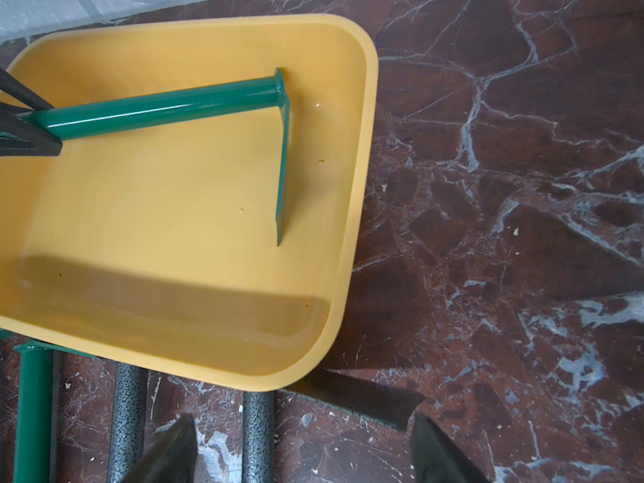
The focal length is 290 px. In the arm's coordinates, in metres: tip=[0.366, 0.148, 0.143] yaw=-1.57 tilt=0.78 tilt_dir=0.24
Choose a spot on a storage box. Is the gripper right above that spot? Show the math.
Storage box: pixel (363, 133)
Spot straight below the gripper: (343, 384)
Offset right in the image ≈ 0.024 m
Offset up in the image ≈ 0.147 m
Image right, in the arm's axes = (cos(yaw), sin(yaw)) = (cos(-1.57), sin(-1.57)) = (0.001, -1.000)
Image up, in the arm's axes = (-sin(yaw), cos(yaw)) = (1.000, 0.001)
Move = offset right × image right + offset up × image up = 0.024 × (0.001, -1.000) + 0.147 × (1.000, 0.001) = (0.147, -0.024) m
Goal = tip + move = (0.366, 0.148) + (0.147, -0.024) = (0.513, 0.124) m
Length of the move = √(0.147² + (-0.024)²) = 0.149 m
Lined up (within 0.02 m)? 0.149 ≥ 0.02, so no
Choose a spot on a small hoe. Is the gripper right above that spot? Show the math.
Small hoe: pixel (165, 107)
Spot straight below the gripper: (343, 384)
Offset right in the image ≈ -0.132 m
Offset up in the image ≈ 0.199 m
Image right, in the arm's axes = (cos(yaw), sin(yaw)) = (cos(-1.57), sin(-1.57)) = (0.001, -1.000)
Image up, in the arm's axes = (-sin(yaw), cos(yaw)) = (1.000, 0.001)
Move = offset right × image right + offset up × image up = -0.132 × (0.001, -1.000) + 0.199 × (1.000, 0.001) = (0.199, 0.132) m
Goal = tip + move = (0.366, 0.148) + (0.199, 0.132) = (0.565, 0.280) m
Length of the move = √(0.199² + 0.132²) = 0.239 m
Lined up (within 0.02 m)? 0.239 ≥ 0.02, so no
